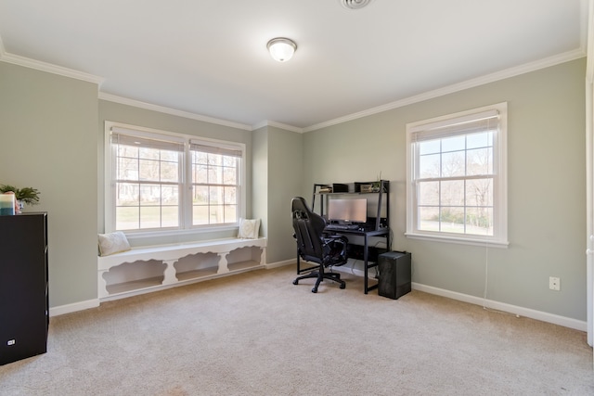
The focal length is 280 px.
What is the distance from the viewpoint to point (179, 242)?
13.5 ft

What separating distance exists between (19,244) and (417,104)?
4.13 m

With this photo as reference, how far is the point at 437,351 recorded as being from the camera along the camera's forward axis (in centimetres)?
215

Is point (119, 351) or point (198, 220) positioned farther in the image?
point (198, 220)

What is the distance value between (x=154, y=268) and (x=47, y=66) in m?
2.59

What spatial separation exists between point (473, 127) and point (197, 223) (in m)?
3.87

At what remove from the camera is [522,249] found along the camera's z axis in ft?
9.09

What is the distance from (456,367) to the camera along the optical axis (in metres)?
1.94

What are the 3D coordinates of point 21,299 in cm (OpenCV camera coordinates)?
(-201, 74, 206)

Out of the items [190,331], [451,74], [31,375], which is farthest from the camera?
[451,74]

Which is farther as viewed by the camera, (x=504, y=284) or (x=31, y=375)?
(x=504, y=284)

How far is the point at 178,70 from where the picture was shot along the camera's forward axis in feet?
9.25

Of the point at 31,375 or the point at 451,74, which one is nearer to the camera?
the point at 31,375

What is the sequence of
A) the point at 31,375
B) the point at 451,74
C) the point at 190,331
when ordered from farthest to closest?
the point at 451,74 > the point at 190,331 > the point at 31,375

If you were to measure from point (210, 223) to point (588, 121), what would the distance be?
442cm

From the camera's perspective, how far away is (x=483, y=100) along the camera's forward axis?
302 cm

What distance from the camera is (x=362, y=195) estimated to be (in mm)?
4219

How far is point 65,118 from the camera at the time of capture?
2.82 m

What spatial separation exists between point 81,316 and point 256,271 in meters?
2.27

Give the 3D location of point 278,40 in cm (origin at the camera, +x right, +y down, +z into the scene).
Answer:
(-15, -127, 227)

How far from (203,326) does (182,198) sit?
2174 mm

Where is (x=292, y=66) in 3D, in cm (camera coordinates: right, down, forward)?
(-4, -129, 275)

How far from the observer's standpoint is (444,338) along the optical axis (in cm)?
232
